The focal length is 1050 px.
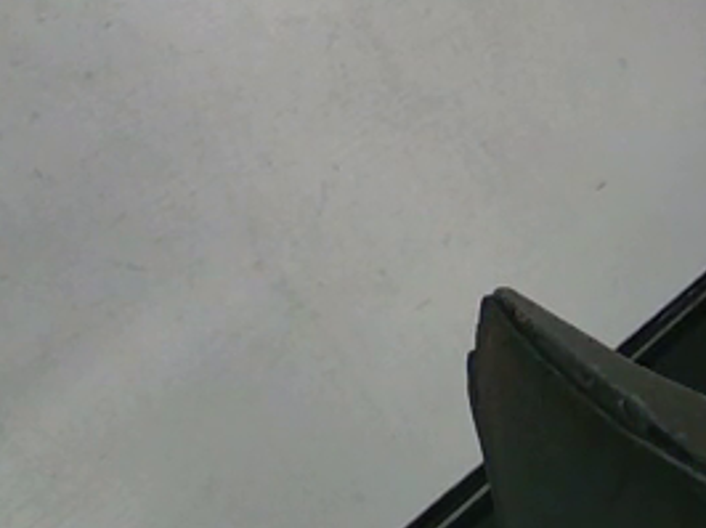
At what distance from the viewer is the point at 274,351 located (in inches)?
14.55

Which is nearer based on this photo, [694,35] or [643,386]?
[643,386]

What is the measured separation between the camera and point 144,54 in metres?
0.36

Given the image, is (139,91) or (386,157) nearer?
(139,91)

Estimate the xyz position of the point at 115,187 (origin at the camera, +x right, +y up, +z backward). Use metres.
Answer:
(-0.081, 0.026, -0.350)

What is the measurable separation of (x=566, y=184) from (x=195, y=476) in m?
0.20

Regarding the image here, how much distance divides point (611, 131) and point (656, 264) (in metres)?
0.06

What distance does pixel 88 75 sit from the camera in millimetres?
350

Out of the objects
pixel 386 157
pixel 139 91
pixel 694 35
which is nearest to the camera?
pixel 139 91

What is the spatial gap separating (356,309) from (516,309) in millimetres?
254

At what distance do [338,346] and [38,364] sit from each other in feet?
0.35

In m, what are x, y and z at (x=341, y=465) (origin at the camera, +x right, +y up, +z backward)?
(-0.005, -0.070, -0.376)

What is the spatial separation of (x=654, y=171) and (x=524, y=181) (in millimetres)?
68

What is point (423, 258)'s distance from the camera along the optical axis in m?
0.40

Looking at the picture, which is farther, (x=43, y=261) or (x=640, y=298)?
(x=640, y=298)

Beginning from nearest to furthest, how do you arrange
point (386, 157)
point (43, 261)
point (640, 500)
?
point (640, 500)
point (43, 261)
point (386, 157)

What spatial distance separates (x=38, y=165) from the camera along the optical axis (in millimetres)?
338

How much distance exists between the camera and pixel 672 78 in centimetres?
47.4

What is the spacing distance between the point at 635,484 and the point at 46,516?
10.55 inches

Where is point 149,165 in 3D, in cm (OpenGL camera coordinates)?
(-7.1, 3.4, -35.6)

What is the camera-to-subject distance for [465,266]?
411mm

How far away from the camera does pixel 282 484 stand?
365mm

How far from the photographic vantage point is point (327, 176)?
0.39 m
